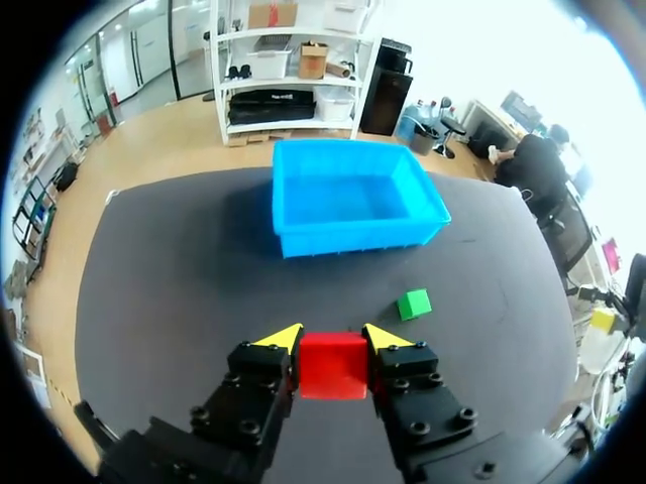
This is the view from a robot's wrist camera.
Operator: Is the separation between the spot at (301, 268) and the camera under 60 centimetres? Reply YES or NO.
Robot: YES
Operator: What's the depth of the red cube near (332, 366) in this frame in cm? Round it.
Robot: 9
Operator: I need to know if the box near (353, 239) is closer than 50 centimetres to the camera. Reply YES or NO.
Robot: YES
